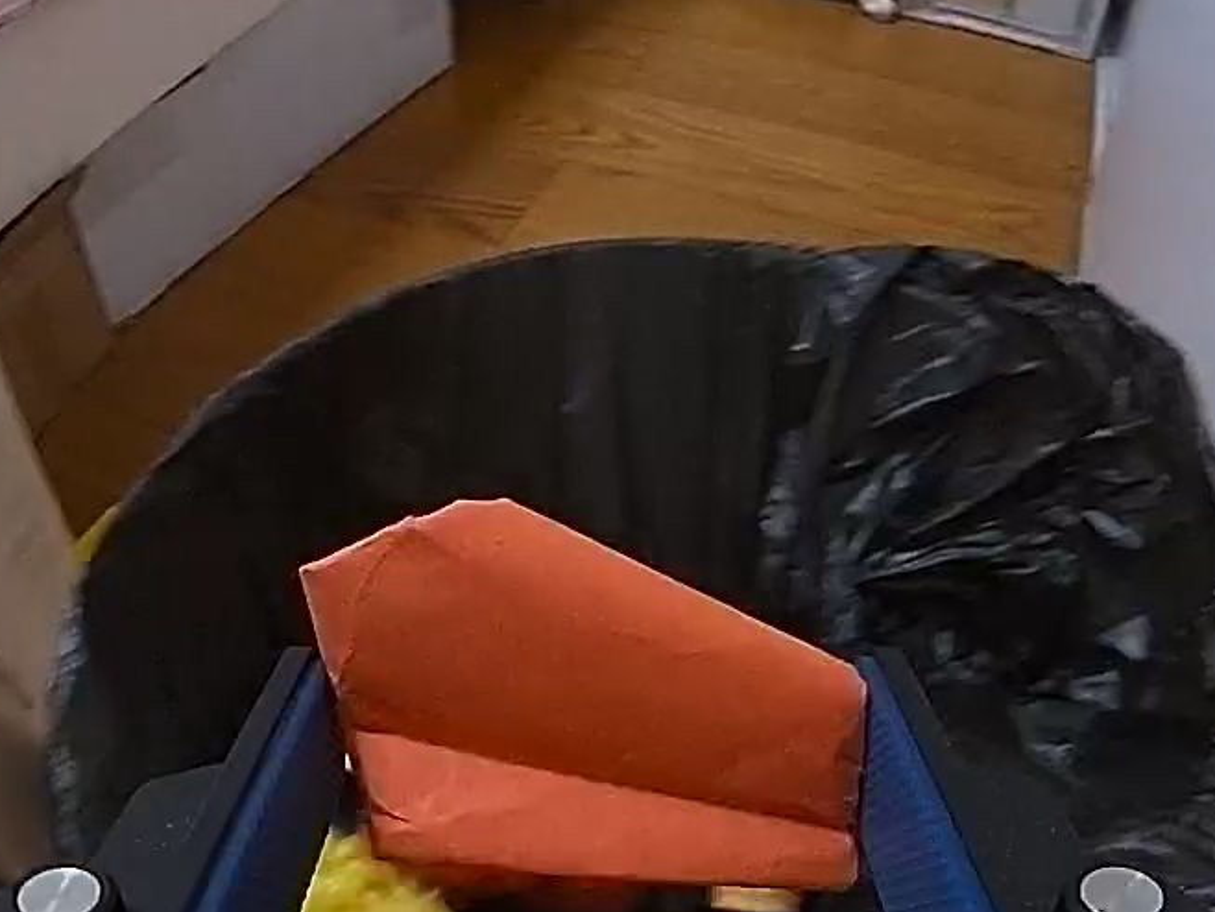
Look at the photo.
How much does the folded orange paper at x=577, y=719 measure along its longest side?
5.2 cm
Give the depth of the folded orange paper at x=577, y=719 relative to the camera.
10.7 cm
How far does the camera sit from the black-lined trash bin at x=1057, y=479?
27.5 cm
